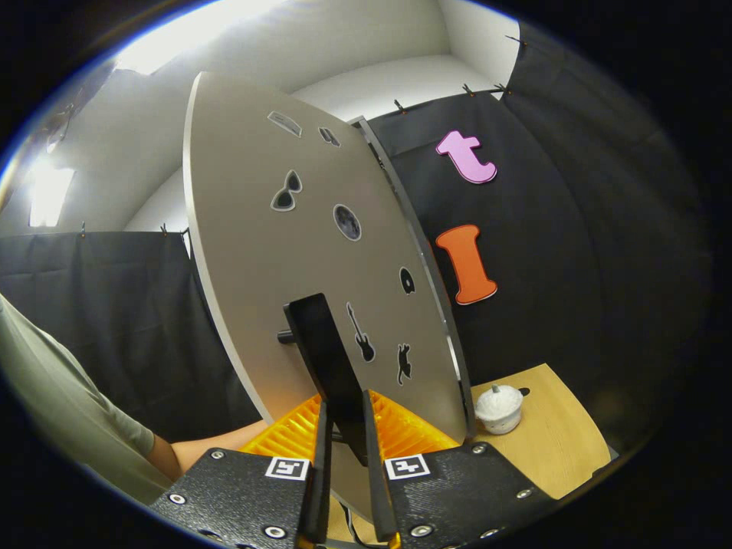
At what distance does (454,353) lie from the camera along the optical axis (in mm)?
329

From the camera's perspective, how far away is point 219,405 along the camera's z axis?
0.747 meters

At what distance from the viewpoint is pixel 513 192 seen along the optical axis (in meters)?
0.548

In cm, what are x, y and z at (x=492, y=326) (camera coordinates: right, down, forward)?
(35.3, 15.8, 60.0)

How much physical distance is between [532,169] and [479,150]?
0.169 m

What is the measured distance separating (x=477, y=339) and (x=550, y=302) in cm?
25.1

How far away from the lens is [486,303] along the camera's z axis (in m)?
0.602

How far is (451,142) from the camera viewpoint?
1.885 feet

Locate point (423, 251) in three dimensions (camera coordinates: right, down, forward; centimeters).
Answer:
(8.0, -3.6, 33.3)

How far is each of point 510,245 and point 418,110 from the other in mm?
532

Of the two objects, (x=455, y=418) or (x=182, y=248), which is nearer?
(x=455, y=418)

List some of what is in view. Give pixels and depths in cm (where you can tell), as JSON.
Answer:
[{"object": "door", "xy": [281, 252]}, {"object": "small white lidded pot", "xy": [498, 409], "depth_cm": 35.4}, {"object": "wooden table", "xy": [557, 436]}]

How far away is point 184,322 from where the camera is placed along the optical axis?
2.565 ft

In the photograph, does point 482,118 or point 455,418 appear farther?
point 482,118

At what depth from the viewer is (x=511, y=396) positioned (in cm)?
36.2

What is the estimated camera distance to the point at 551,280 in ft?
1.766

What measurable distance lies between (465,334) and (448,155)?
566 mm

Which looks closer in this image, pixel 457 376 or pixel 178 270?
pixel 457 376
